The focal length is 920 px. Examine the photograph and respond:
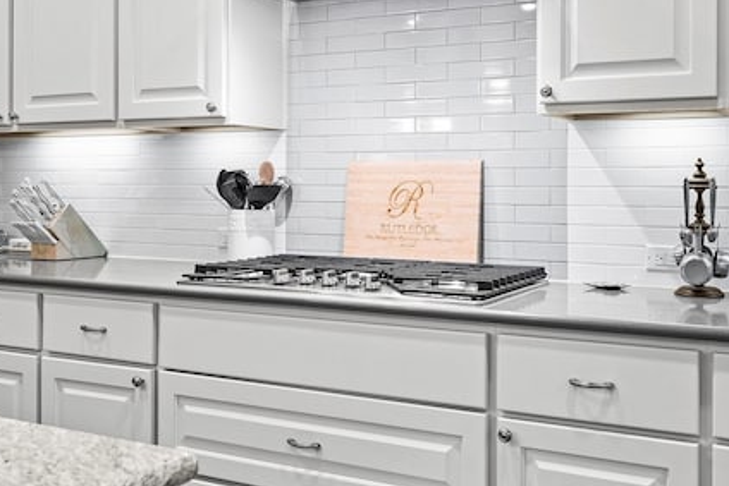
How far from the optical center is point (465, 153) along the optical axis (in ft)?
9.67

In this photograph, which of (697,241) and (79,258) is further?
(79,258)

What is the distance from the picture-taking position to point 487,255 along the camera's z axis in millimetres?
2923

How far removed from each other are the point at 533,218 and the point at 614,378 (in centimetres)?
89

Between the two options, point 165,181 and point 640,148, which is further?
point 165,181

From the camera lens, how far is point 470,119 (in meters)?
2.93

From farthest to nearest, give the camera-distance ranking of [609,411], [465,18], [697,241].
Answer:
[465,18] > [697,241] > [609,411]

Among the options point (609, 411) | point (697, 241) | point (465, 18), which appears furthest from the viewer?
point (465, 18)

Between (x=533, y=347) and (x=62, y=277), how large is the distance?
60.7 inches

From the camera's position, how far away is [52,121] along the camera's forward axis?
3379mm

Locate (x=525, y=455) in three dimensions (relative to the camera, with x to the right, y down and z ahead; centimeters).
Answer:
(37, 49, 214)

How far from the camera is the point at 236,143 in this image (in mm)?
3387

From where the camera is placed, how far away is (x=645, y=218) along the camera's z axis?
2.66 meters

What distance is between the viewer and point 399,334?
2.27m

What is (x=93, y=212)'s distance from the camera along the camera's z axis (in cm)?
376

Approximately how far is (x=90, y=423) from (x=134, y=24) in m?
1.34

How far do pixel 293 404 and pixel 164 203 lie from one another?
141cm

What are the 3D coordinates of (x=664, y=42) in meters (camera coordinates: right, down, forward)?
(0.76, -0.51, 2.28)

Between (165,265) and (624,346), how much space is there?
187 centimetres

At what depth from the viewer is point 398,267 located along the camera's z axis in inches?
108

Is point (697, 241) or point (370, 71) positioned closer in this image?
point (697, 241)

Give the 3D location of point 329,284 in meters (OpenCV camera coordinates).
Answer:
(-0.10, 0.11, 2.50)

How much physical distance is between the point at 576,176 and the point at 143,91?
1.50 m
